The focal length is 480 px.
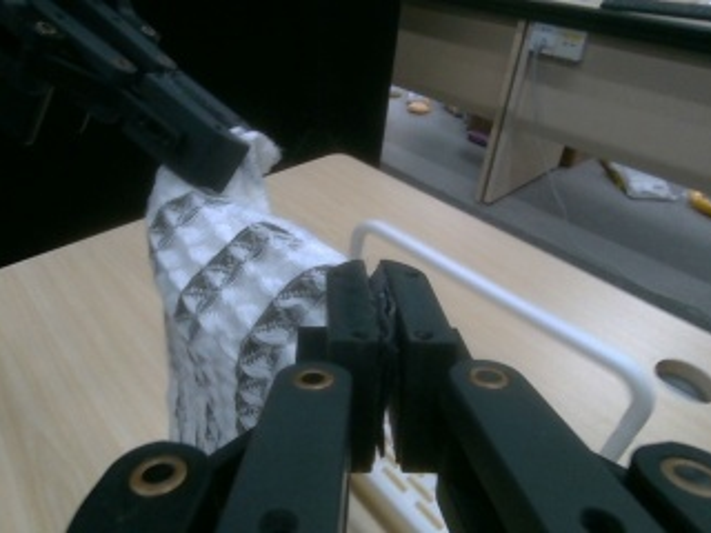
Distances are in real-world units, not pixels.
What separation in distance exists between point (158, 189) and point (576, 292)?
0.477 meters

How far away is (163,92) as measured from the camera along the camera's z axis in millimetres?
160

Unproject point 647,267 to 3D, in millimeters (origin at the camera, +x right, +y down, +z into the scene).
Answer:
(981, 3, 1681)

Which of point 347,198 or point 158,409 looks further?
point 347,198

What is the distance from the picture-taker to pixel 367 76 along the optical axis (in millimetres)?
1482

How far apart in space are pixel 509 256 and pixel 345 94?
1.135 metres

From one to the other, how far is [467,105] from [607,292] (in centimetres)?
143.0

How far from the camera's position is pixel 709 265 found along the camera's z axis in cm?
171.7

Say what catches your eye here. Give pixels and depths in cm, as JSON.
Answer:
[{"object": "towel", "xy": [223, 289], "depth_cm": 13.5}]

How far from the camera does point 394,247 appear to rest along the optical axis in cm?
57.9

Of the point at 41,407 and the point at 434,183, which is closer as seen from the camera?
the point at 41,407

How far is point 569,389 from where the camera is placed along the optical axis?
42.5 centimetres

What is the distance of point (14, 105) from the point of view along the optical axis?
0.560 ft

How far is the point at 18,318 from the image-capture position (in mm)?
439

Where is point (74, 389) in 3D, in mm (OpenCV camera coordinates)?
(-232, 102, 383)

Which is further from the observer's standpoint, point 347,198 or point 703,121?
point 703,121

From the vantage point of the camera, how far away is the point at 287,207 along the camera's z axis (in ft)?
2.070

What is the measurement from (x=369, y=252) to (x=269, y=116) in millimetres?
1048
